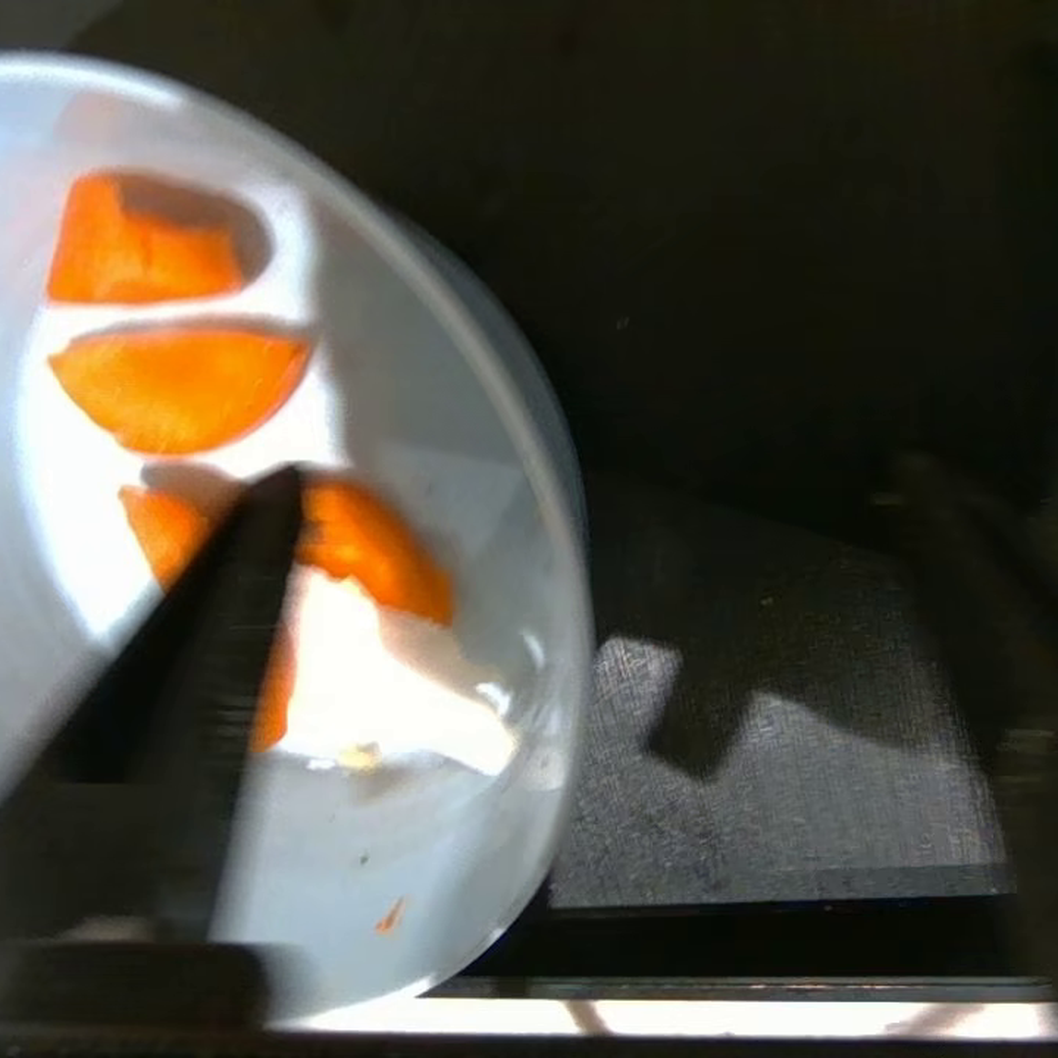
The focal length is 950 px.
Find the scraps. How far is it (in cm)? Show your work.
Location: (180, 382)
Edges: (71, 398), (298, 386)
Span in pixels = √((298 − 71)² + (398 − 386)²) = 227 px
Real span ≈ 3.3 cm
Distance = focal length × real span / span in pixels = 950 × 3.3 / 227 = 13.8 cm
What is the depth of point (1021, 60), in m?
0.110
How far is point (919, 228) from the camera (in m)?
0.119
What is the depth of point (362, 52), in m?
0.131
